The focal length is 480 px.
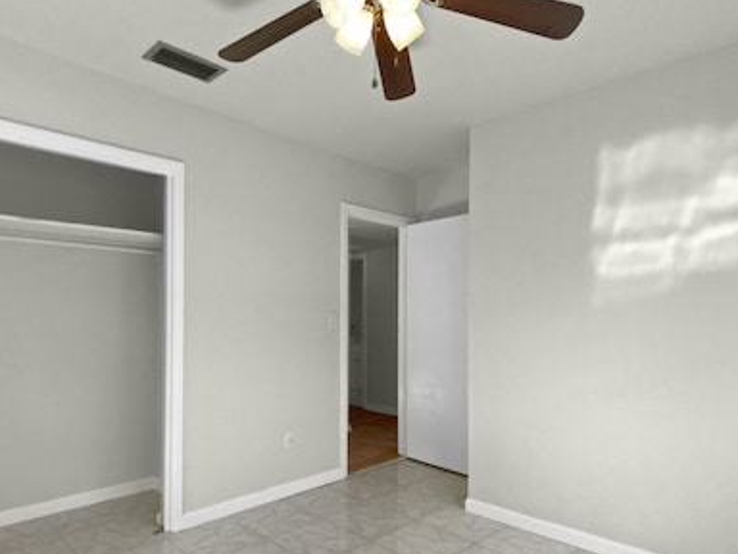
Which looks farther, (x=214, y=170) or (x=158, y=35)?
(x=214, y=170)

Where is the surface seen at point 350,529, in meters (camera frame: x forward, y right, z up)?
(2.79, -0.12, -1.56)

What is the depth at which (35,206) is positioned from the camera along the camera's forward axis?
3.09m

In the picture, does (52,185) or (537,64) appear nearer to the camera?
(537,64)

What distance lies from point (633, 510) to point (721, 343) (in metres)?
0.98

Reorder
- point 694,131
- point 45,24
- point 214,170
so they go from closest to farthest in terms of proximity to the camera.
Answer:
point 45,24, point 694,131, point 214,170

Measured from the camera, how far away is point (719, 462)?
2343 mm

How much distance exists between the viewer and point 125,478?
3.23m

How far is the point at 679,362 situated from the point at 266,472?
2.55m

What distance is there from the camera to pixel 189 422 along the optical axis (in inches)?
110

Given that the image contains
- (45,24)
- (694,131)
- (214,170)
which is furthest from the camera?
(214,170)

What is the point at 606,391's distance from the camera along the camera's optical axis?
8.87 feet

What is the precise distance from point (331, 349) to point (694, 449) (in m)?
2.34

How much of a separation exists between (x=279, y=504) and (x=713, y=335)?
8.90 ft

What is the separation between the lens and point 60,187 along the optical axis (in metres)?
3.21

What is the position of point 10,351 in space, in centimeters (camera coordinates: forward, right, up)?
(280, -226, -47)

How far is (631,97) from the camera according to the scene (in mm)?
2757

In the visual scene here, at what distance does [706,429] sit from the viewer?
7.84 ft

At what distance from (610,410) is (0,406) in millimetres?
3601

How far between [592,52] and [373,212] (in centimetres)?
201

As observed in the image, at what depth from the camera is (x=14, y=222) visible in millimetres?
2509

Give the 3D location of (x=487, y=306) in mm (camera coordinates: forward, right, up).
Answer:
(3211, 759, -219)

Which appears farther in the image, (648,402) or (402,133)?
(402,133)
